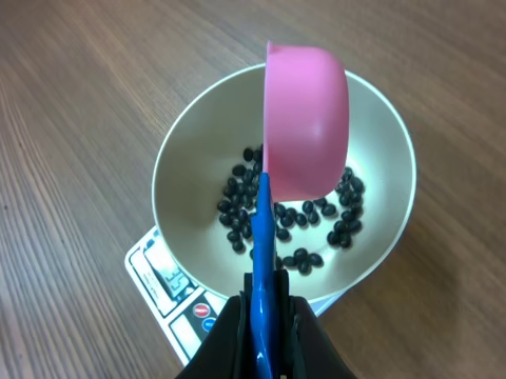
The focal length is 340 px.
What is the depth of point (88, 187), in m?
0.37
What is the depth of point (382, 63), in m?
0.35
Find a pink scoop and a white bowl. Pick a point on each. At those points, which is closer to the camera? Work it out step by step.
Pink scoop: at (305, 83), depth ≈ 13.3 cm
White bowl: at (217, 127), depth ≈ 26.9 cm
Compare the depths: 13.3 < 26.9
Closer: pink scoop
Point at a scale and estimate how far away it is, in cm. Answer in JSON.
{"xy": [185, 306], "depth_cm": 28.2}
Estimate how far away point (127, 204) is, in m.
0.35
